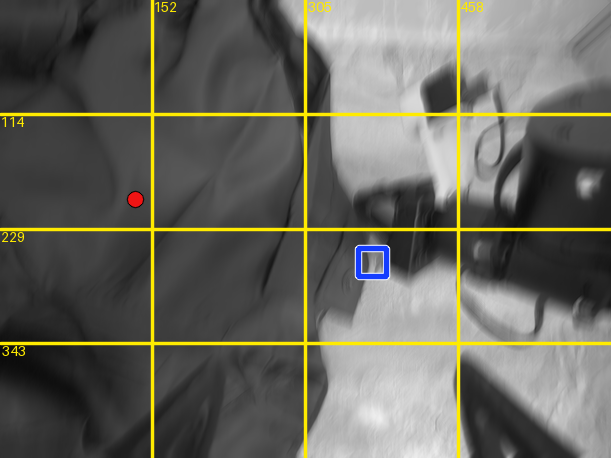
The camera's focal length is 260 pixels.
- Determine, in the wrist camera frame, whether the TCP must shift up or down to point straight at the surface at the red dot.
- Nudge it up.
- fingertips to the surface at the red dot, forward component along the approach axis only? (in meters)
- About 0.070 metres.
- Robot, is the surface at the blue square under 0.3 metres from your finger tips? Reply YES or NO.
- YES
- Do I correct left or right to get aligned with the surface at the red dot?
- Left, that's it.
